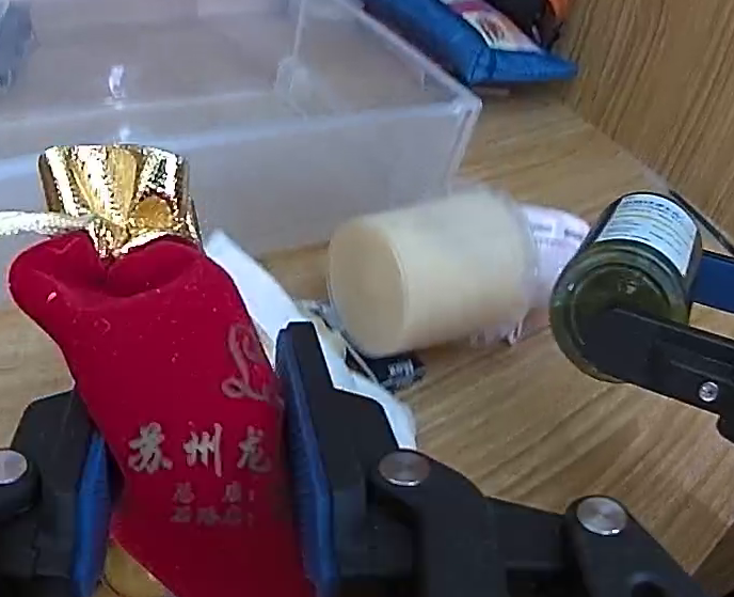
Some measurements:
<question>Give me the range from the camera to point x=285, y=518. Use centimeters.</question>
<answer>9.5 cm</answer>
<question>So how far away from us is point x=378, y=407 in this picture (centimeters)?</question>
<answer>10.0 cm</answer>
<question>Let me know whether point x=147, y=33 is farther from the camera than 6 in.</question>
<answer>Yes</answer>
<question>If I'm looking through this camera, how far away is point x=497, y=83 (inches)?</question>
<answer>17.4 in</answer>
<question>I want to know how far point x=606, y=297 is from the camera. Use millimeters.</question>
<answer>170 mm</answer>
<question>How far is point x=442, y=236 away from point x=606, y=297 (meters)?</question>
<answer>0.085 m</answer>
